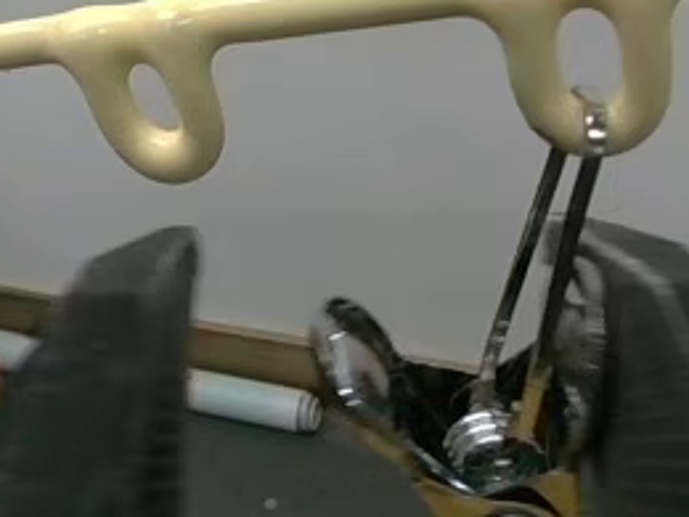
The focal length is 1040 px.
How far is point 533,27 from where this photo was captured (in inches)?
3.78

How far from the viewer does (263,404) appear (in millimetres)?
1166

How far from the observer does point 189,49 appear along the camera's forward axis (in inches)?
4.16

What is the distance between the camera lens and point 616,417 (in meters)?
0.089

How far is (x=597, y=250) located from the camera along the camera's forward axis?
0.307 feet

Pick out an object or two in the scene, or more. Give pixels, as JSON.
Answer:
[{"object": "free metal clip", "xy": [496, 478]}]

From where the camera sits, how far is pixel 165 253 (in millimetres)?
94

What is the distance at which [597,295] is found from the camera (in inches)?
3.68
